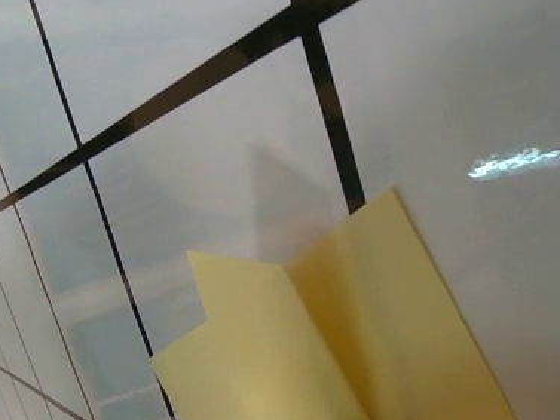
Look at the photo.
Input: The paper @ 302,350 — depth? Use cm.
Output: 10 cm, roughly.
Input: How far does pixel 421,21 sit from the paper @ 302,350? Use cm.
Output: I get 6 cm.
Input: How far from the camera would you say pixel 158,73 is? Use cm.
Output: I'd estimate 11 cm.
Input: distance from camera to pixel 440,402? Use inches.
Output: It's about 3 in away.
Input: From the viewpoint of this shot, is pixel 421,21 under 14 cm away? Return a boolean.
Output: True
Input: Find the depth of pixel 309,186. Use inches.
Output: Approximately 3 in.
